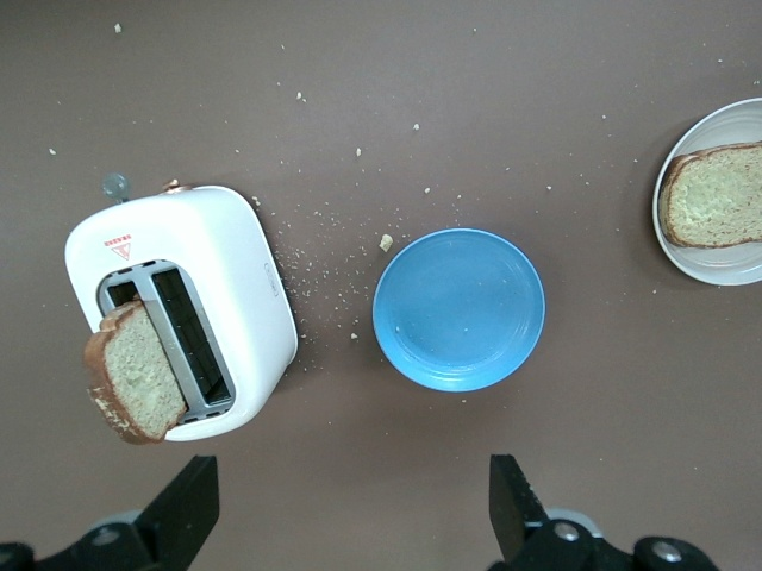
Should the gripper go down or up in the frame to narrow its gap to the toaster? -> up
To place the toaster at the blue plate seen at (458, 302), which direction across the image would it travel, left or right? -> right
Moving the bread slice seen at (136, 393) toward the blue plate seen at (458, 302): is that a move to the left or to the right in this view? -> right
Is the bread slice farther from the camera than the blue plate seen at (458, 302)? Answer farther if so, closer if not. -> closer
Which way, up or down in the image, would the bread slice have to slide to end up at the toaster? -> up
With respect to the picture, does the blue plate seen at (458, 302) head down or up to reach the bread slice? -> down
